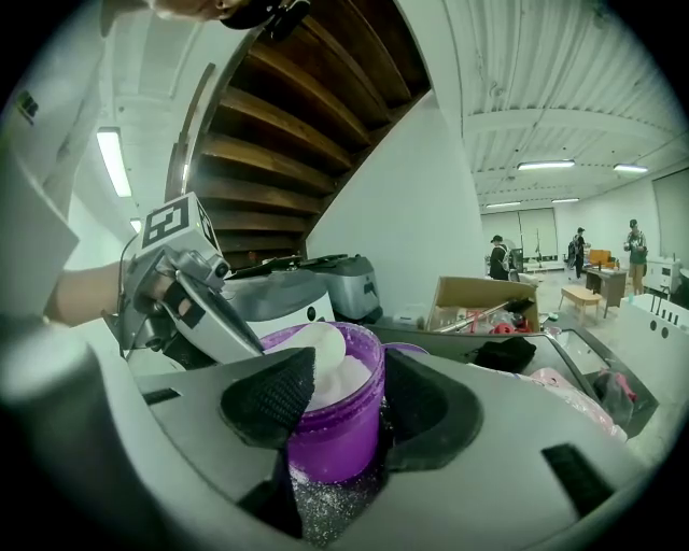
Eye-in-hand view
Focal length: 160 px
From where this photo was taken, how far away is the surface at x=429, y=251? Approx. 133.1 cm.
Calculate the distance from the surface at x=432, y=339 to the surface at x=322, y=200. Approx. 165.6 cm.
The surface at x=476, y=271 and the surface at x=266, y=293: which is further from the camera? The surface at x=476, y=271.
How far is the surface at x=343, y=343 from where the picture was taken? Approx. 14.6 cm.
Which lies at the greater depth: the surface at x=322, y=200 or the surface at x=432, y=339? The surface at x=322, y=200.
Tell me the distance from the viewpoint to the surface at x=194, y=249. Approx. 12.8 cm.
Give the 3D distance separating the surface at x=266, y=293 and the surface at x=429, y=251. Approx. 132.4 cm.
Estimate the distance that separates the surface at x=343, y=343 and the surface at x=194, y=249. Approx. 17.7 cm.
